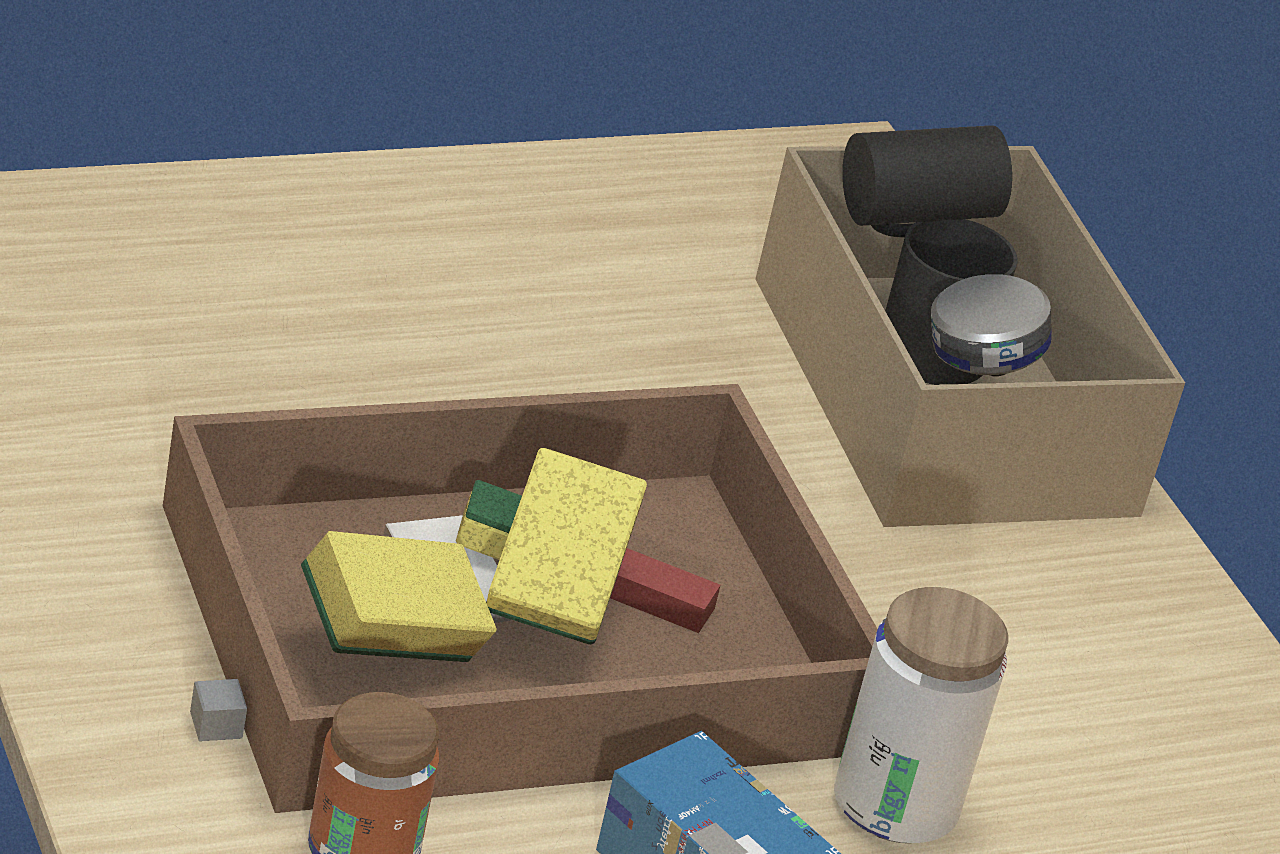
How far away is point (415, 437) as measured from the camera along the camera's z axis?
8.160 feet

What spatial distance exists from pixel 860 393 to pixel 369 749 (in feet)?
1.97

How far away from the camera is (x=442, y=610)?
7.676ft

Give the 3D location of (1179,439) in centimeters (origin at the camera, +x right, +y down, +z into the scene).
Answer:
(64.3, 1.5, 442.0)

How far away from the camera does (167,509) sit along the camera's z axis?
2.45 meters

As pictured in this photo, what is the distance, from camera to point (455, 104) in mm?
4734

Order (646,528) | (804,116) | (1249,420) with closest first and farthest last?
(646,528)
(1249,420)
(804,116)

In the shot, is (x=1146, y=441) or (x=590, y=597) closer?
(x=590, y=597)

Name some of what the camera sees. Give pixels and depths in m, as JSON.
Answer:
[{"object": "sponge", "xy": [566, 546], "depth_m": 2.378}]

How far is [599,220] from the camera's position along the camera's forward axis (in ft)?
9.32

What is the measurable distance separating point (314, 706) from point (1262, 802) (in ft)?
2.04

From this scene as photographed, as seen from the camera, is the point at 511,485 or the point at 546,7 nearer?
the point at 511,485

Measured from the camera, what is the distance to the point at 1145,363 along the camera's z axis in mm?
2631

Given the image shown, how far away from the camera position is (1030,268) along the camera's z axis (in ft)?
9.21

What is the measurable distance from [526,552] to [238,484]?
21.8 cm

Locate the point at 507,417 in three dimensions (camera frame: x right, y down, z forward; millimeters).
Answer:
(-89, -6, 2503)

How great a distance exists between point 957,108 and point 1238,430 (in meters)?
0.72

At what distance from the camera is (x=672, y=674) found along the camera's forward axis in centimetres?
241.5
